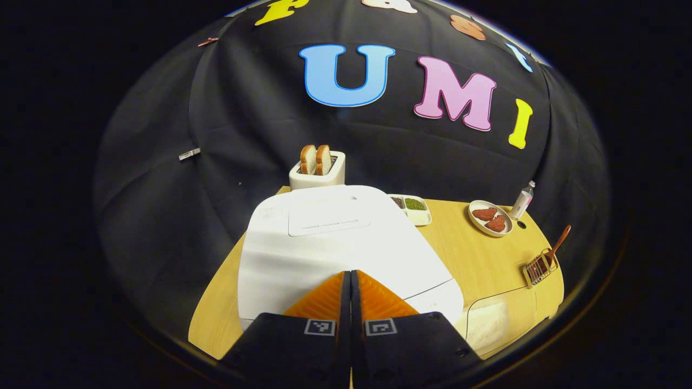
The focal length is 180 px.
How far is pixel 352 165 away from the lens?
2.047ft

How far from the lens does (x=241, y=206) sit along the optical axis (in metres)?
0.734

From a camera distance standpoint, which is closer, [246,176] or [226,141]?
[226,141]

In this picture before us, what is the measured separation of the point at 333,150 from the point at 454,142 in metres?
0.456

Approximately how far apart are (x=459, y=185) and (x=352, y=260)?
0.661 meters

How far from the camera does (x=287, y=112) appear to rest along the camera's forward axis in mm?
517

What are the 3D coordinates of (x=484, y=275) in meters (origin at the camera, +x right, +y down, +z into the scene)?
(0.368, 0.235, 0.311)

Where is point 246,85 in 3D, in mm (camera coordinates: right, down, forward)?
(-376, -477, 418)

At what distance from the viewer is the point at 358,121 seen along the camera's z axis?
1.738 ft

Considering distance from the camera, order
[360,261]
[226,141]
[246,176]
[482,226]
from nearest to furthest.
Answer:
[360,261] < [482,226] < [226,141] < [246,176]

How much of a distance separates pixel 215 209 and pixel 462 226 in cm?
103.8

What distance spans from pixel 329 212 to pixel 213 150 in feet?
2.203

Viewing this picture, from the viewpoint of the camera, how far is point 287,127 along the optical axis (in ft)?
1.804

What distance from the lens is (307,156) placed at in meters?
0.447

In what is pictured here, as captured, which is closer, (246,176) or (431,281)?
(431,281)

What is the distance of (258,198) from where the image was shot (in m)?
0.740

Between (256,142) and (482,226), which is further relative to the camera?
(256,142)

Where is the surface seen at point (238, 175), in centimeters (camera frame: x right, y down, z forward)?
(-48.9, -11.5, 65.4)

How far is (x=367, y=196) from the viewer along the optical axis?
0.951 feet

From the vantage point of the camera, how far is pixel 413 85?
424 mm

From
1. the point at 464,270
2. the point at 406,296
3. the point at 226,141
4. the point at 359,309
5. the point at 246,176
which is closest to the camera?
the point at 359,309

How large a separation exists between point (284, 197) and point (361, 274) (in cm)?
20.8

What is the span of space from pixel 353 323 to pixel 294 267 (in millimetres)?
116
